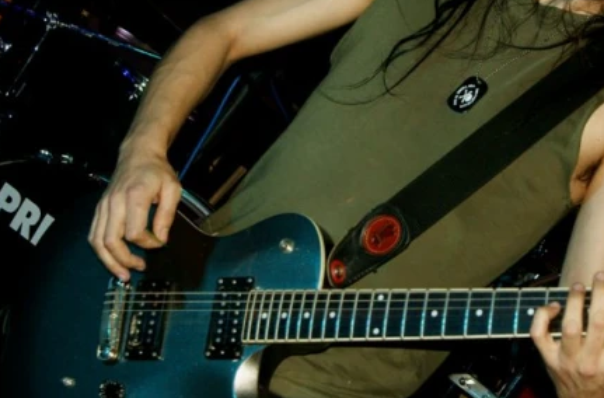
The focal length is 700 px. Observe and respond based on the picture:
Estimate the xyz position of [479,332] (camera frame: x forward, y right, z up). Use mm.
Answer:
(1824, 466, -348)

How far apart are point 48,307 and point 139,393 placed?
20.4 inches

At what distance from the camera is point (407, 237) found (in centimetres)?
205

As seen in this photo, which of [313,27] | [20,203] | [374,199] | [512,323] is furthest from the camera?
[20,203]

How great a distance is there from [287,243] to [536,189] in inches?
31.1

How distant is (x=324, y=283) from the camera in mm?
1962

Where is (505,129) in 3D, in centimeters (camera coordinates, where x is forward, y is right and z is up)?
(212, 63, 21)

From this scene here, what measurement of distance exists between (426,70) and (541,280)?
62.2 inches

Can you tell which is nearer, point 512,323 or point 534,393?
point 512,323

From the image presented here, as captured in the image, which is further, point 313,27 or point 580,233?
point 313,27

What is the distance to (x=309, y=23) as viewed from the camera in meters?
2.52

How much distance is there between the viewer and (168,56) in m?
2.54

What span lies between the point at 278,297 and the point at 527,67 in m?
1.08

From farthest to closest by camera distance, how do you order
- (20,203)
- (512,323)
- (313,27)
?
(20,203), (313,27), (512,323)

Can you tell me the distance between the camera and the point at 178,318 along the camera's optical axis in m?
2.10

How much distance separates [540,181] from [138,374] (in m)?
1.33

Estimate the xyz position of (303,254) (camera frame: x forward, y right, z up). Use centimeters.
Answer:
(198, 1, -15)

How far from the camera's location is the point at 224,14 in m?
2.55

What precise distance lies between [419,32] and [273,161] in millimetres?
654

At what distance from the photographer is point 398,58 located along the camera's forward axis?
7.52 feet

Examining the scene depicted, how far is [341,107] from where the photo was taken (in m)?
2.28

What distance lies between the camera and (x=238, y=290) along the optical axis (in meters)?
2.05

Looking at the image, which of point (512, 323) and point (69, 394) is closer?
point (512, 323)
